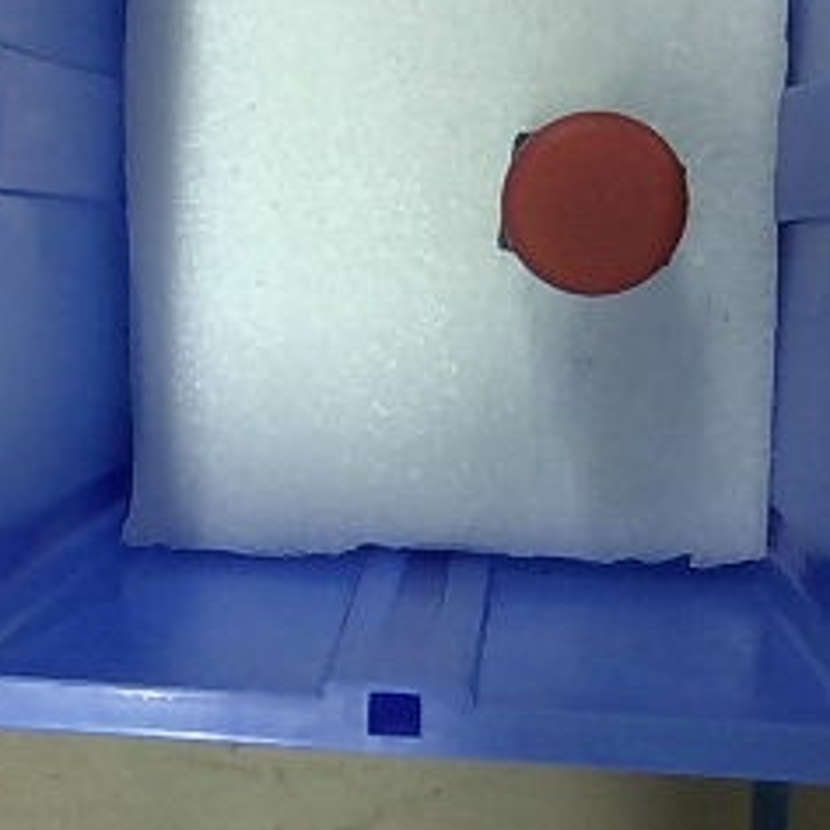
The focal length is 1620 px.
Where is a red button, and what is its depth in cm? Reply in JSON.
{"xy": [597, 194], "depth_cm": 33.4}
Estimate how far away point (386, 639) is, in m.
0.355
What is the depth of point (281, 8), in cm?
41.6
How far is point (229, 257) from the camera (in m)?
0.422
